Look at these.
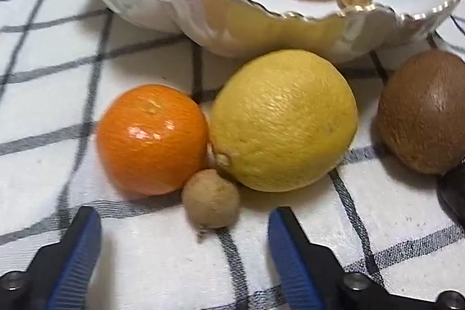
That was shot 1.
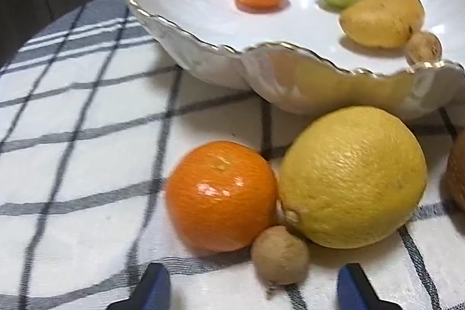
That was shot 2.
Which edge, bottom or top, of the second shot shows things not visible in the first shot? Top.
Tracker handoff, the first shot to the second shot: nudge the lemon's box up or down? Down.
